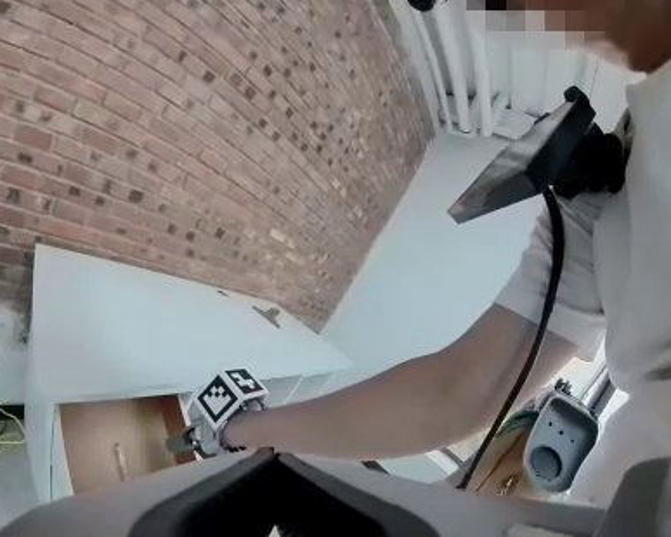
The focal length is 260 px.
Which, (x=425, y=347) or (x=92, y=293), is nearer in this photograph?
(x=92, y=293)

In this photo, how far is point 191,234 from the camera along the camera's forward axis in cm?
94.5

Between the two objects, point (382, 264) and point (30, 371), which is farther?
point (382, 264)

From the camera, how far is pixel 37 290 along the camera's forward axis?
0.326m

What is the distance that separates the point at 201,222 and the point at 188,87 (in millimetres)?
496

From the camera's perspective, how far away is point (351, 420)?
0.835 feet

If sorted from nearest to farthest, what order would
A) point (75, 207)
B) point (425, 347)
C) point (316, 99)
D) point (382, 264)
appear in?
point (75, 207), point (316, 99), point (425, 347), point (382, 264)

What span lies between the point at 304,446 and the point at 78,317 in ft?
1.640

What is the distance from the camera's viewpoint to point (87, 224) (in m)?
0.614

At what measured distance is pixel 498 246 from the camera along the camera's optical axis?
1.808m

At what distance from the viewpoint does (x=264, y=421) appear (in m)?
0.289

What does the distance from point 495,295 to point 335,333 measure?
1212 millimetres

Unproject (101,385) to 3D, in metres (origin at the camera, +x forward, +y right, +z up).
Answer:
(0.266, -0.348, -0.165)

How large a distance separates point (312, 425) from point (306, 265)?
136.7 cm

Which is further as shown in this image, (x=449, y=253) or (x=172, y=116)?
(x=449, y=253)

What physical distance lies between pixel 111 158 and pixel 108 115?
0.441 ft

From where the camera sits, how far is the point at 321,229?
1.576m

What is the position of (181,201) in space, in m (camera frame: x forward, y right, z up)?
(0.863, -0.548, 0.269)

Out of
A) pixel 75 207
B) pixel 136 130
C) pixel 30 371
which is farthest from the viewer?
pixel 136 130

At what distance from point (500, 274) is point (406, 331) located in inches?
29.99

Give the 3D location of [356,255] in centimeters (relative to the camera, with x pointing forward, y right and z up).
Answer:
(203.8, 15.7, 9.9)

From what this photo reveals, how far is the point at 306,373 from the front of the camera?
855 millimetres

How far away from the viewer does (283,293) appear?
1.551m
